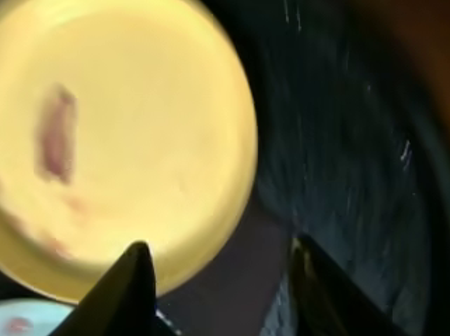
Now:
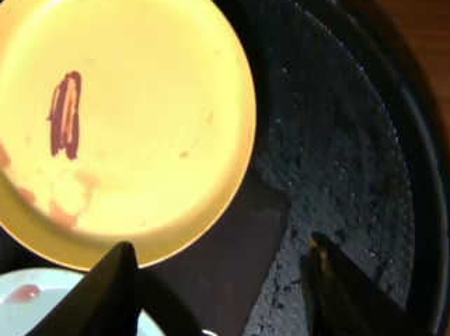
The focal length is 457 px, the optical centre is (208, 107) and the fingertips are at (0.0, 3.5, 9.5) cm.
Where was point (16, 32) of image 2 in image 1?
[5, 53]
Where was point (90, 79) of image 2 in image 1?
[85, 102]
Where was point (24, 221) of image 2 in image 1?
[13, 250]
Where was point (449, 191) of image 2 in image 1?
out of view
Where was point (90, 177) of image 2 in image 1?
[84, 203]
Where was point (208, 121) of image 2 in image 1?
[207, 145]
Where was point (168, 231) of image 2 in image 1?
[165, 261]
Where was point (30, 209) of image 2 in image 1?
[19, 236]
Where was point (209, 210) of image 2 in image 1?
[208, 240]
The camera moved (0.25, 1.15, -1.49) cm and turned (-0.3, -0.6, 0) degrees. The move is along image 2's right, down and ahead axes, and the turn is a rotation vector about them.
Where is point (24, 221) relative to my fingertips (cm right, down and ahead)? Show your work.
In image 1: (13, 250)
Lens distortion: small
With the camera's turn undone = (13, 250) rotated by (0.3, 0.6, 0) degrees = (19, 247)
Parallax in y = 247 - 221 = 26 px
Pixels from centre = 247 - 107 = 140 px
Depth = (focal length × move down - pixels from centre × move ahead) / parallax = (457 × 1.15 - 140 × (-1.49)) / 26 = (525.55 - (-208.6)) / 26 = 734.15 / 26 = 28.2 cm
Right of the camera ≈ -11.5 cm
Down from the camera ≈ 7.2 cm
Offset = (right, down, depth) - fingertips = (-11.5, 7.2, 28.2) - (0.0, 3.5, 9.5) = (-11.5, 3.7, 18.7) cm
Would the fingertips close on that exact spot? no
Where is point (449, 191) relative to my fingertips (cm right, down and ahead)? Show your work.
In image 1: out of view, so can't triangulate
Estimated depth ≈ 23.6 cm
Right of the camera = (x - centre x) × depth / focal length = (449 - 208) × 23.6 / 457 = 12.4 cm
Down from the camera = (y - centre y) × depth / focal length = (191 - 107) × 23.6 / 457 = 4.3 cm
Offset = (right, down, depth) - fingertips = (12.4, 4.3, 23.6) - (0.0, 3.5, 9.5) = (12.4, 0.8, 14.1) cm
Would the fingertips close on that exact spot? no
